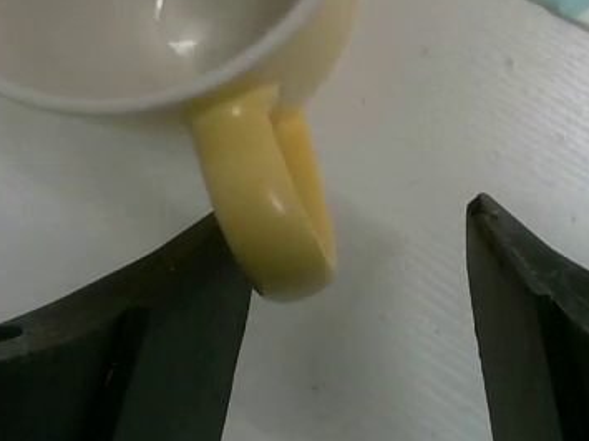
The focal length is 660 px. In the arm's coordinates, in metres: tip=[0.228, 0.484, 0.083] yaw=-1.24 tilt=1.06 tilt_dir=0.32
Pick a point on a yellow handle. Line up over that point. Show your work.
Yellow handle: pixel (271, 199)
Going straight down, the gripper lands at: (364, 223)
Gap right in the picture: about -0.012 m
Gap up in the picture: about 0.000 m
Picture right, in the arm's axes = (cos(yaw), sin(yaw)) = (cos(-1.24), sin(-1.24)) = (0.325, -0.946)
Picture up, in the arm's axes = (-sin(yaw), cos(yaw)) = (0.946, 0.325)
Move = gap right * picture right + gap up * picture up = -0.012 * (0.325, -0.946) + 0.000 * (0.946, 0.325) = (-0.004, 0.011) m
Goal = tip + move = (0.228, 0.484) + (-0.004, 0.011) = (0.224, 0.495) m
Length of the move = sqrt((-0.004)^2 + 0.011^2) = 0.012 m
Lined up before the move (within 0.02 m)? 0.012 < 0.02, so yes
